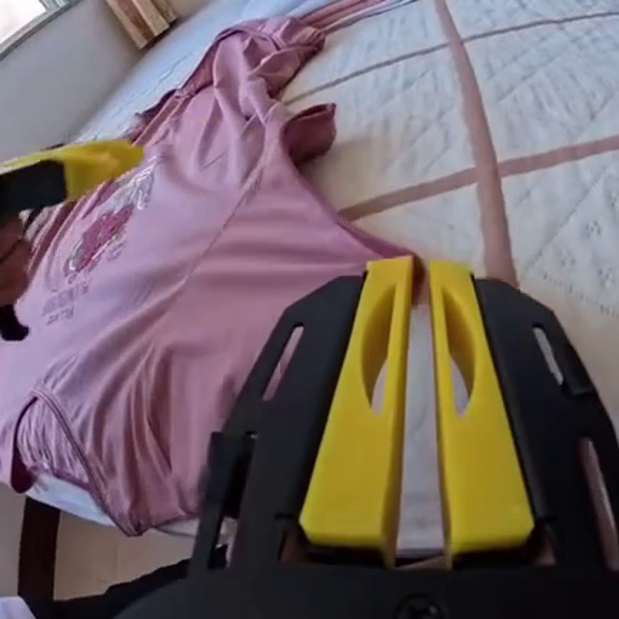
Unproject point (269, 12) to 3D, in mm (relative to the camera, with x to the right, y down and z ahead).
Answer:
(-107, -531, 629)

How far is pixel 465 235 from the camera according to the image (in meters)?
0.225

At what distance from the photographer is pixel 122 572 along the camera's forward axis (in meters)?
1.341

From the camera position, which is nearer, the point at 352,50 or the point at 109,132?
the point at 352,50

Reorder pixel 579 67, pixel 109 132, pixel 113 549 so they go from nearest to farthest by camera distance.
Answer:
pixel 579 67 → pixel 109 132 → pixel 113 549

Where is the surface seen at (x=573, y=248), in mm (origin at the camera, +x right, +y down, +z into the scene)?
(138, -35, 179)

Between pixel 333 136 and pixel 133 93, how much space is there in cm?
149.4

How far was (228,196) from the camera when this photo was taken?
0.411 meters

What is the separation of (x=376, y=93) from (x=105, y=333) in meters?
0.374

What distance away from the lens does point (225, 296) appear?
1.061 feet

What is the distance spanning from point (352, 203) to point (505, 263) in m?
0.133

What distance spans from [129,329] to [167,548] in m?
1.234

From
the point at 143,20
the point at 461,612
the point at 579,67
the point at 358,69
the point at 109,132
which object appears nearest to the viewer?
the point at 461,612

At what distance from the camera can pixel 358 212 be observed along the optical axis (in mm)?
286

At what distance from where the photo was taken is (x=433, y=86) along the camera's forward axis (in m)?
0.334

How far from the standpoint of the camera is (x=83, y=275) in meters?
0.536

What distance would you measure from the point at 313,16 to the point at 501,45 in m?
0.403

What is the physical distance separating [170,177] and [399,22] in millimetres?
390

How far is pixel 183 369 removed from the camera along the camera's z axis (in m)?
0.317

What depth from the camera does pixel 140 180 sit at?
2.005ft

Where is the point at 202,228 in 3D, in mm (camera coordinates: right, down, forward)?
(-110, -81, 404)

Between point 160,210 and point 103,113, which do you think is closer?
point 160,210

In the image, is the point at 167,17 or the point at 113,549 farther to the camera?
the point at 167,17
